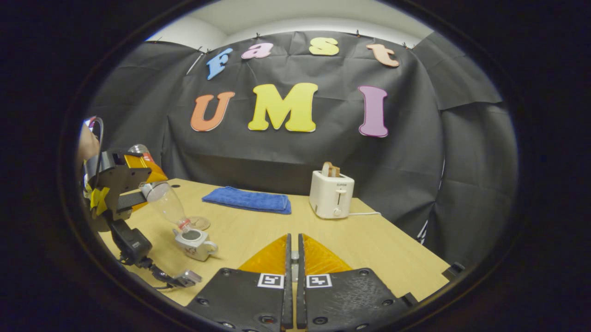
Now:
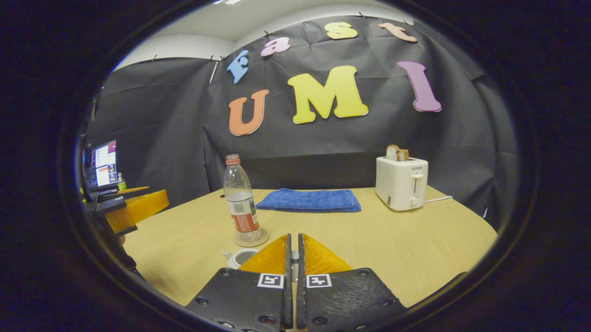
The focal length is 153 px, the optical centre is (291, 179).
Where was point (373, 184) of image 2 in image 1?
[307, 193]
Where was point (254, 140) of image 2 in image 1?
[209, 138]
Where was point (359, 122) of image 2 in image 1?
[305, 137]
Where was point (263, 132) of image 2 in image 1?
[219, 132]
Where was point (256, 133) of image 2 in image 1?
[213, 131]
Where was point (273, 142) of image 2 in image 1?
[225, 143]
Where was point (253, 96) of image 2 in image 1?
[219, 95]
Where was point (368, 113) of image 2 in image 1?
[315, 130]
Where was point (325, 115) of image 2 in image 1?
[276, 126]
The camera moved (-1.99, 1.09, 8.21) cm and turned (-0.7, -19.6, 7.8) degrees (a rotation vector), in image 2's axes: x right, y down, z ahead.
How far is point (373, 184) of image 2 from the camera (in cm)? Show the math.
Same point in image 1: (307, 193)
Lens distortion: too large to triangulate
Depth by eye: about 59.4 cm
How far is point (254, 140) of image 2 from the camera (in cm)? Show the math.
Same point in image 1: (209, 138)
Lens distortion: too large to triangulate
Depth by eye: about 78.7 cm
